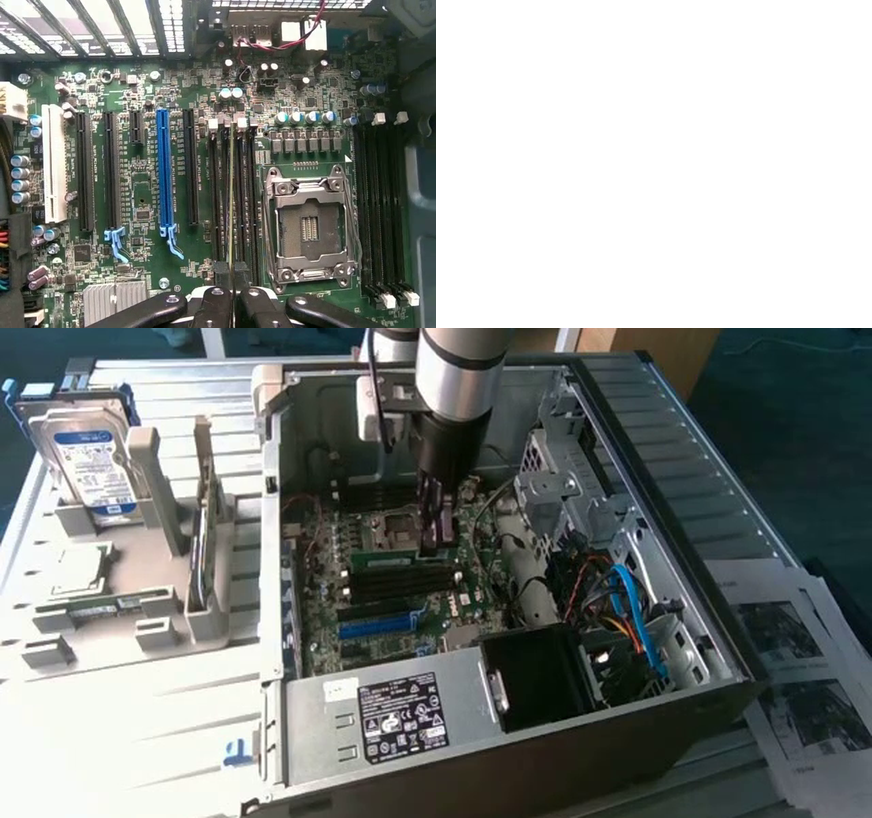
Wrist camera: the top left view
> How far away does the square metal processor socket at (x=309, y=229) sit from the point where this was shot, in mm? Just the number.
224
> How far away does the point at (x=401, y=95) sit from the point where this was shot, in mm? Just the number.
235
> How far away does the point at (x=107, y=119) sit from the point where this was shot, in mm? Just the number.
204
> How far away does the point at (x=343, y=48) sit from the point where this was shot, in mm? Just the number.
232
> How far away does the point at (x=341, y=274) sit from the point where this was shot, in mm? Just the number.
220
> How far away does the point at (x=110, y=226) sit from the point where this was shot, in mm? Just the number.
201
